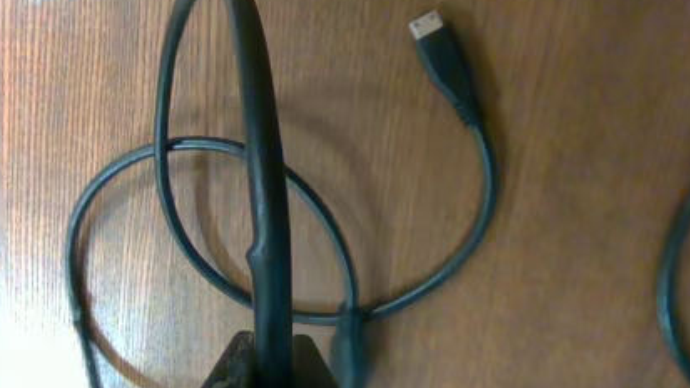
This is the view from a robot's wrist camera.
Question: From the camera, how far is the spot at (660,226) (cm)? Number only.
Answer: 23.8

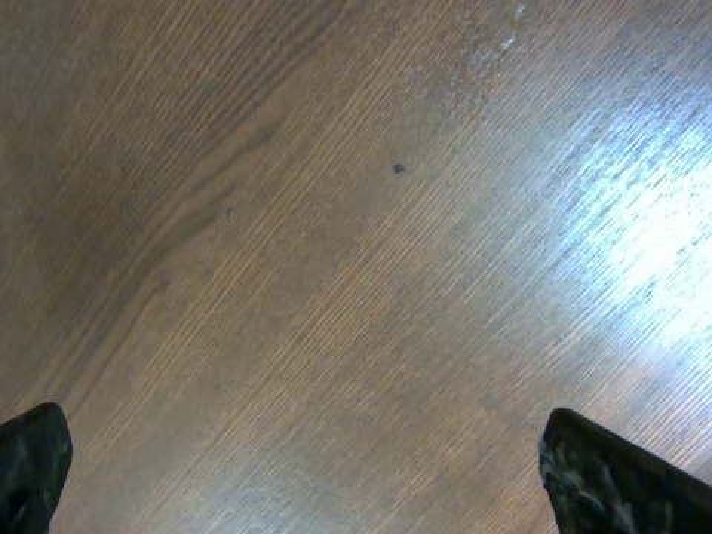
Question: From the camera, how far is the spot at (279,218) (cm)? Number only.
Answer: 23.7

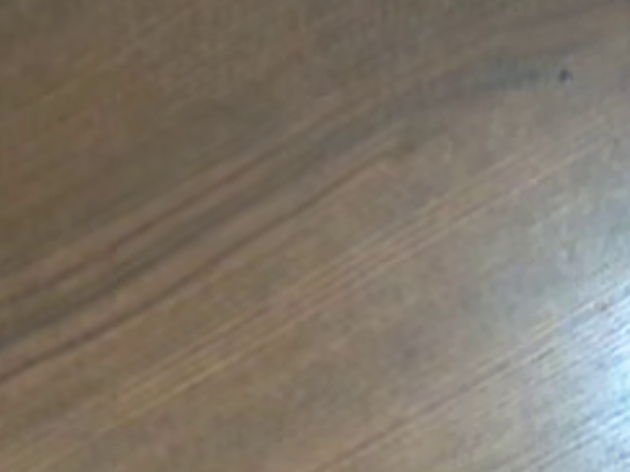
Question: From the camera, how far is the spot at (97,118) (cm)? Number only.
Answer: 24.7

